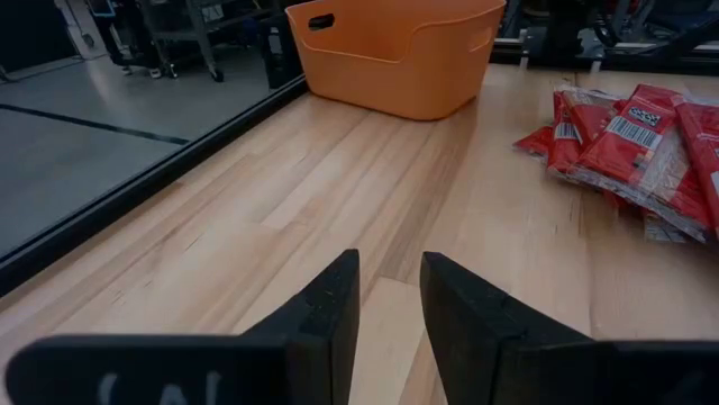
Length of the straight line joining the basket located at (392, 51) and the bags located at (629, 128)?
0.425 metres.

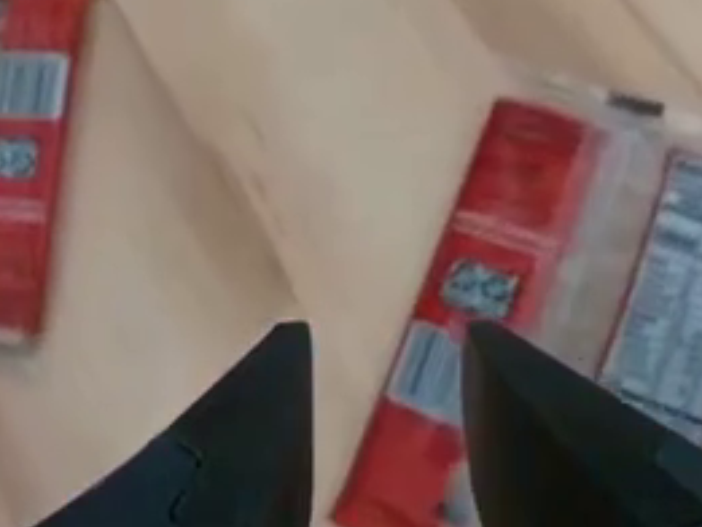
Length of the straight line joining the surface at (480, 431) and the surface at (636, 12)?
0.266 metres.

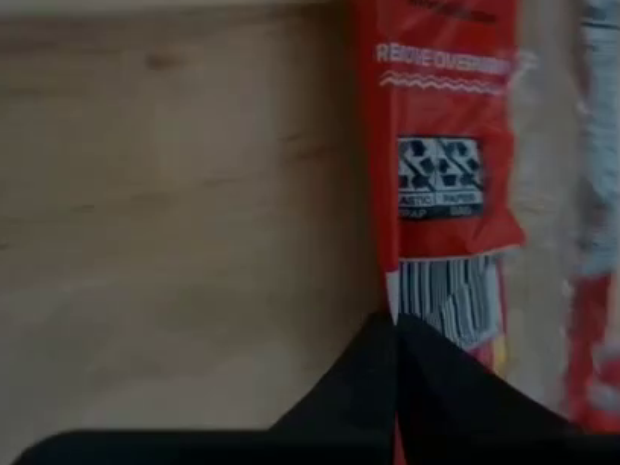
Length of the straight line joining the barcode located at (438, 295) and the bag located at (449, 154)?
0.035 metres.

